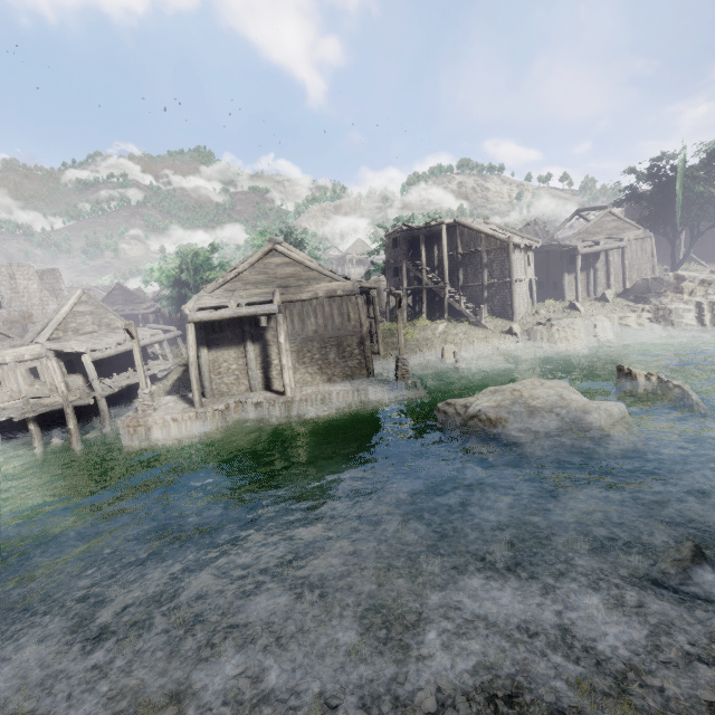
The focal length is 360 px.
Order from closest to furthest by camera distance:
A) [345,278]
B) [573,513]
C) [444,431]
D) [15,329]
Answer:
[573,513] → [444,431] → [345,278] → [15,329]

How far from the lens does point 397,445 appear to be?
14680mm

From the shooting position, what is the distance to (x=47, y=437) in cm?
2058

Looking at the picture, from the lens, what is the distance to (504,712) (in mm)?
4512

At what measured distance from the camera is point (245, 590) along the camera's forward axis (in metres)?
7.76

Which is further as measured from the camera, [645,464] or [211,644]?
[645,464]

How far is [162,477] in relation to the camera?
47.8 ft

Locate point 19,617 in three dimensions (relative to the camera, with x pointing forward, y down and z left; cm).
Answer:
(791, 575, 748)

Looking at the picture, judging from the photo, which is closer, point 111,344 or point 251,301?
point 251,301

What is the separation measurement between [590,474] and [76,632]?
13.4 metres

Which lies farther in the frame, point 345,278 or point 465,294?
point 465,294

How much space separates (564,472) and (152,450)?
17.7 m

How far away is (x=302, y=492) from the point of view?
11945 mm

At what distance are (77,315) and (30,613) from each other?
20.9 meters

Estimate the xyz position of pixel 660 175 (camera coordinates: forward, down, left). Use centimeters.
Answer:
(3734, -1896, -3168)

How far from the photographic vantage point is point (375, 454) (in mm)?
14031

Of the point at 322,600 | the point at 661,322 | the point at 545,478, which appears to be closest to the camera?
the point at 322,600

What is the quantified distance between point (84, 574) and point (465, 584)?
9.39 metres

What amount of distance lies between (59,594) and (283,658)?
21.2ft

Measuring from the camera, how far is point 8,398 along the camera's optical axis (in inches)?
827

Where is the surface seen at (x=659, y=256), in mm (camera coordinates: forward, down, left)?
(48969, -13849, -41394)

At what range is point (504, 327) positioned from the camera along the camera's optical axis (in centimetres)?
2962

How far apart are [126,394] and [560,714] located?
2904 centimetres
